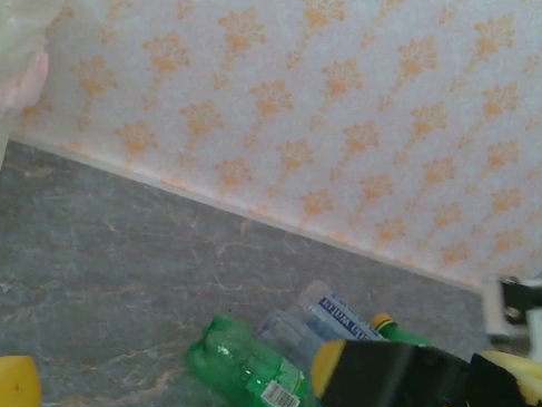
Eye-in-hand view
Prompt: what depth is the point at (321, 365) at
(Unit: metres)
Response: 0.242

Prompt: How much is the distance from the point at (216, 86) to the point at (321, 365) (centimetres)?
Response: 40.7

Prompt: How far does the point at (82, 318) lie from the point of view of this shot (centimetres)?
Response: 38.8

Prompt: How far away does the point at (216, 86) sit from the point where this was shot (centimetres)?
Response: 55.8

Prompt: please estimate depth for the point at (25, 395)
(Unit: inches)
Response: 3.4

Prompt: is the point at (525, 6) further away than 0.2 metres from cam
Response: yep

